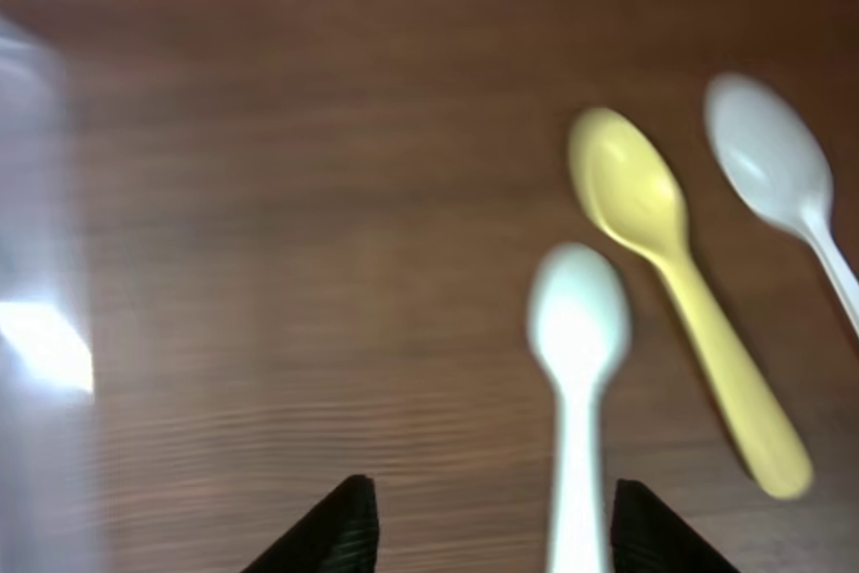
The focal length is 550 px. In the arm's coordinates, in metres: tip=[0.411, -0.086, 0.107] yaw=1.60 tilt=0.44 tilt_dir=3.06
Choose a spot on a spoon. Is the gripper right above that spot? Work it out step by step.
Spoon: at (624, 183)
Spot straight below the gripper: (478, 394)
Gap right in the picture ~ 0.054 m
Gap up in the picture ~ 0.080 m
Picture right, in the arm's axes = (cos(yaw), sin(yaw)) = (cos(1.60), sin(1.60)) = (-0.029, 1.000)
Picture up, in the arm's axes = (-sin(yaw), cos(yaw)) = (-1.000, -0.029)
Move = gap right * picture right + gap up * picture up = 0.054 * (-0.029, 1.000) + 0.080 * (-1.000, -0.029) = (-0.082, 0.052) m
Target = tip + move = (0.411, -0.086) + (-0.082, 0.052) = (0.329, -0.034) m
Length of the move = sqrt((-0.082)**2 + 0.052**2) = 0.097 m
Lined up (within 0.02 m)? 0.097 >= 0.02, so no
